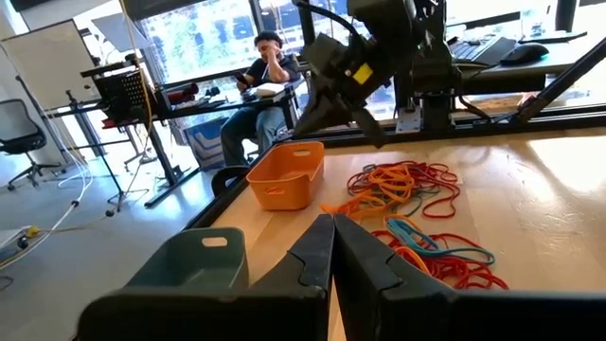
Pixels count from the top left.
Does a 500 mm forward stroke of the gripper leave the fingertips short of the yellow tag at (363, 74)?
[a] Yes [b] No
b

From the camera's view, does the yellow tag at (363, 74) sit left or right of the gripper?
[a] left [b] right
b

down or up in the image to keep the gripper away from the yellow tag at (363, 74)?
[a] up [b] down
b

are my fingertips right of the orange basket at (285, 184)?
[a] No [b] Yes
b

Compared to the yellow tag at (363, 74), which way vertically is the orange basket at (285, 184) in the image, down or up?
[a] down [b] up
a

